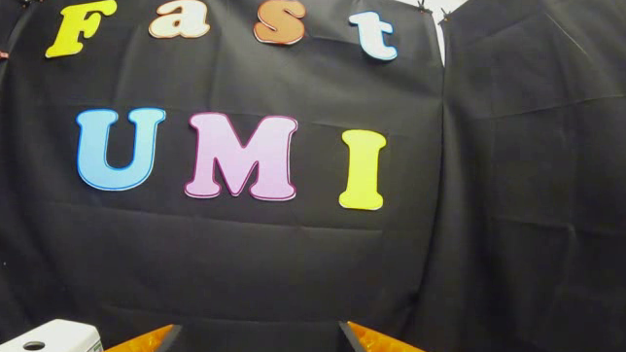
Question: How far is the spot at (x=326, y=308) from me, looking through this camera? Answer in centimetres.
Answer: 99cm

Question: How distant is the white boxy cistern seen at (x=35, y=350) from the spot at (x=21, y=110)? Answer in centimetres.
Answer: 96cm

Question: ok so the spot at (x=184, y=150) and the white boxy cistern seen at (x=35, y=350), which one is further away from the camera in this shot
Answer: the spot at (x=184, y=150)

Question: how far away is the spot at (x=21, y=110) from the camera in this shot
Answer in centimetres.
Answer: 74cm

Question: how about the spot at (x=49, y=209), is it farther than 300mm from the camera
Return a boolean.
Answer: true

